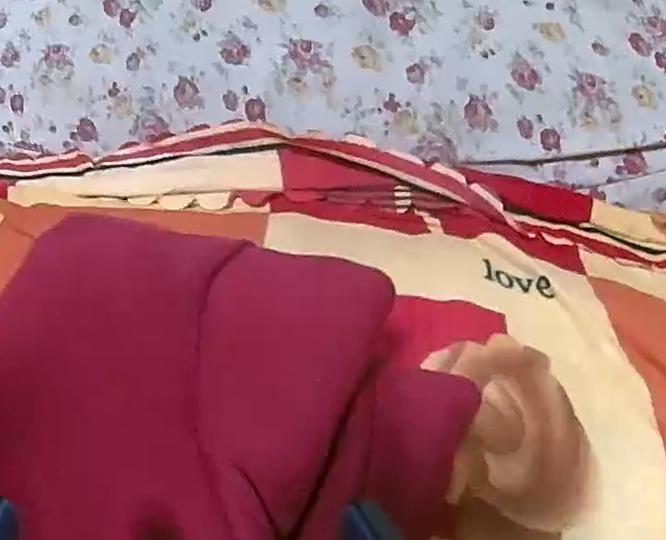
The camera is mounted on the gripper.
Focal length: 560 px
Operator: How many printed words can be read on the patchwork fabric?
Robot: There is one readable word on the fabric.
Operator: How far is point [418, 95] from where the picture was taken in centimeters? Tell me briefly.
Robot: I'd say 46.7 cm.
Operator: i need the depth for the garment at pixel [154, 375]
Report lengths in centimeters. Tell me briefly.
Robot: The garment at pixel [154, 375] sits about 19.6 cm away.
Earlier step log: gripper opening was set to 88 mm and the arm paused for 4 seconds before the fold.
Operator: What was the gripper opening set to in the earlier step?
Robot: 88 mm
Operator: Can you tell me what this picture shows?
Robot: A folded maroon cloth item lies on a red, cream and orange patchwork fabric printed with a rose and the word "love", with a pale floral fabric behind it.
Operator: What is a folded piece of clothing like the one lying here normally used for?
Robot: Wearing on the body
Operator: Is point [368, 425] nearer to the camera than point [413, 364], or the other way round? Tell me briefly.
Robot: The closer one is point [368, 425].
